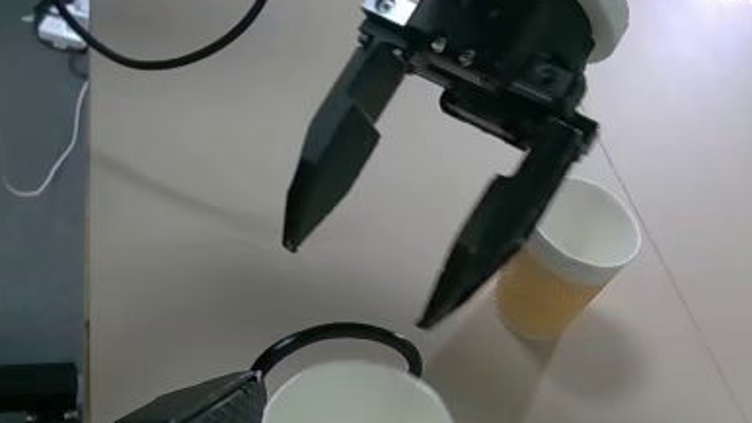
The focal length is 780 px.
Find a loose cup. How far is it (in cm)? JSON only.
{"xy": [567, 260], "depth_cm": 42.5}
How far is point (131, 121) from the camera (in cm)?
48.9
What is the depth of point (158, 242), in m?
0.443
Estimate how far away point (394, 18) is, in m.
0.260
